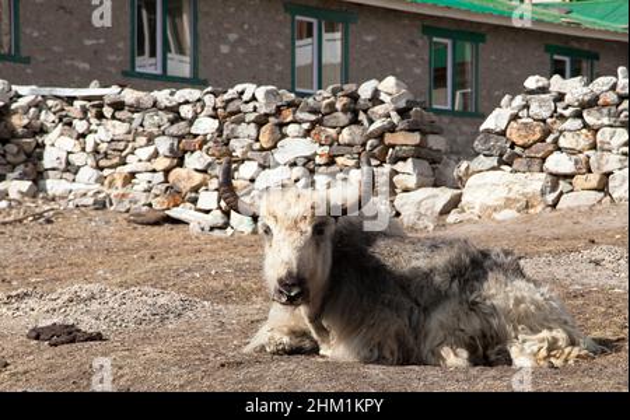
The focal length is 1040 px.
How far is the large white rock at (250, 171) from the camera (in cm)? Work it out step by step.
Endpoints: (236, 169), (261, 169)
Actual span ≈ 36.3 cm
Span in pixels = 261 − 236 = 25 px
Depth = focal length × actual span ÷ span in pixels = 1040 × 36.3 ÷ 25 = 1510.1 cm
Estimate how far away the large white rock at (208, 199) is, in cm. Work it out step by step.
Endpoints: (196, 201), (218, 201)
Actual span ≈ 31.2 cm
Span in pixels = 218 − 196 = 22 px
Depth = focal length × actual span ÷ span in pixels = 1040 × 31.2 ÷ 22 = 1474.9 cm
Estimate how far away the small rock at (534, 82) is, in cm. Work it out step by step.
Endpoints: (522, 84), (549, 82)
Actual span ≈ 38.1 cm
Span in pixels = √((549 − 522)² + (84 − 82)²) = 27 px
Depth = focal length × actual span ÷ span in pixels = 1040 × 38.1 ÷ 27 = 1467.6 cm
